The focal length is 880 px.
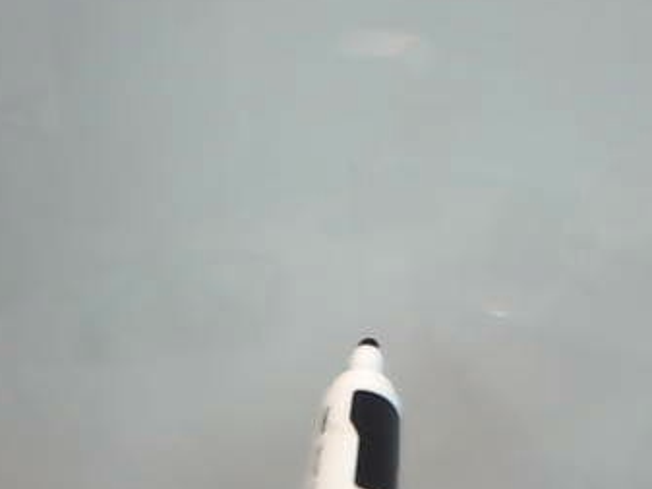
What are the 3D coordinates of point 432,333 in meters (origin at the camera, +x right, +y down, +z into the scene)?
(0.031, 0.026, 0.255)

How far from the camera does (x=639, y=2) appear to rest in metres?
0.19

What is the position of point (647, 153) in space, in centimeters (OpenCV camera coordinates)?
(7.3, -2.1, 19.9)

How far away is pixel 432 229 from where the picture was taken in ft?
0.81

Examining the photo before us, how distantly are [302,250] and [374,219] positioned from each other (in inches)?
1.36

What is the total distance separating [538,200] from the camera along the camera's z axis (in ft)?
0.73

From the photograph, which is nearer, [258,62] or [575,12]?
[575,12]

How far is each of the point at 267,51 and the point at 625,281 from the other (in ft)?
0.44

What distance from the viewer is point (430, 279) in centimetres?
25.1

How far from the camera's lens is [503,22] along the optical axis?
219 millimetres

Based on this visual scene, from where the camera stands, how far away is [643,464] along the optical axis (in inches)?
8.41

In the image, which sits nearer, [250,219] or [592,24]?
[592,24]

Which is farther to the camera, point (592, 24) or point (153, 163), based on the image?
point (153, 163)

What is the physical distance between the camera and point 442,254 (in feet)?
0.81

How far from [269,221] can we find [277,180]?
1.5 centimetres

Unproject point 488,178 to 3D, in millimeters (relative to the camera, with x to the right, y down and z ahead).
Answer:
(43, -17, 231)

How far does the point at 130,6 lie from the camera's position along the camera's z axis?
12.78 inches

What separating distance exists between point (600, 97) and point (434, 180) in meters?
0.05

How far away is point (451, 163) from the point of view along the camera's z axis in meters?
0.24

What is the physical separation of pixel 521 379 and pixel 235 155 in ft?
0.41

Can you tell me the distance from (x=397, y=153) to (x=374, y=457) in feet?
0.43
